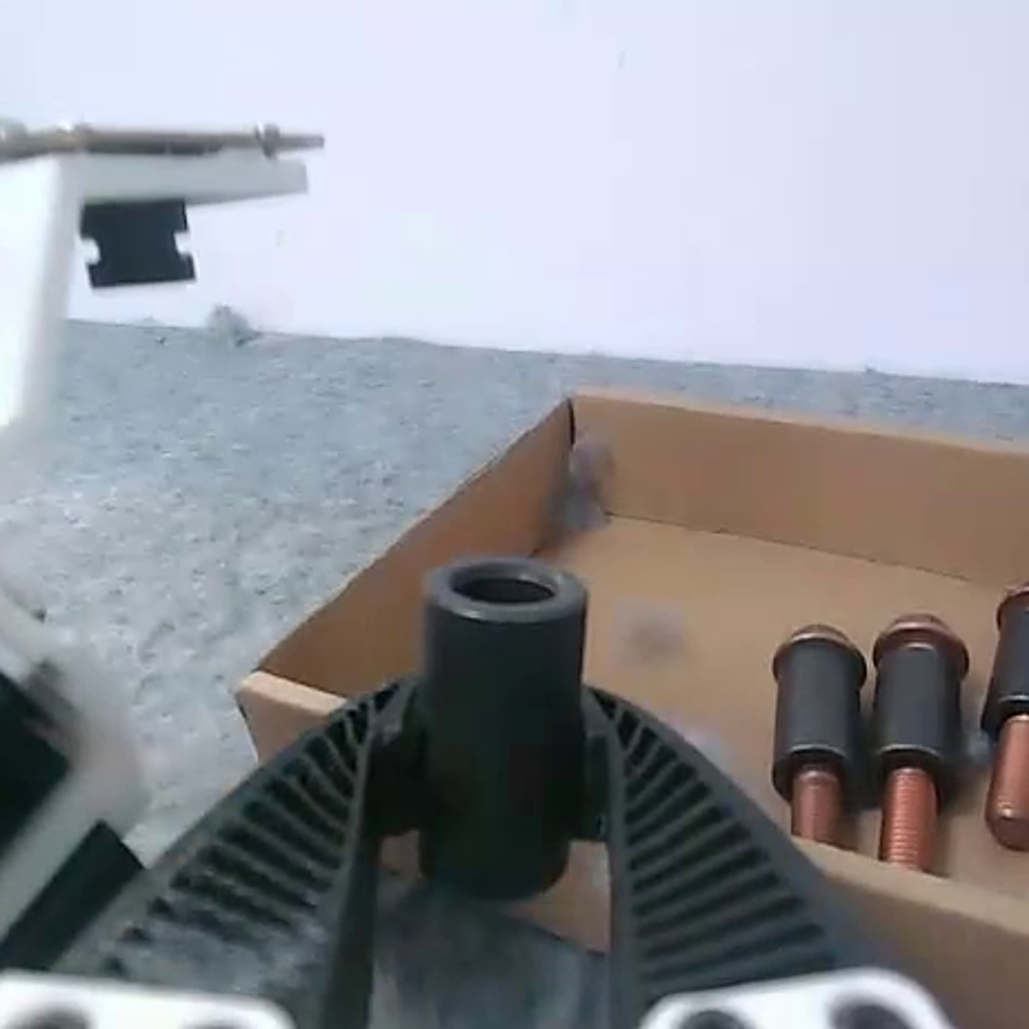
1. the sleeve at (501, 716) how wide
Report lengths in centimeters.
I'd put it at 1.8 cm.
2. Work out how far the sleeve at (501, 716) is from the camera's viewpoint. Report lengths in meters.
Maybe 0.108 m.
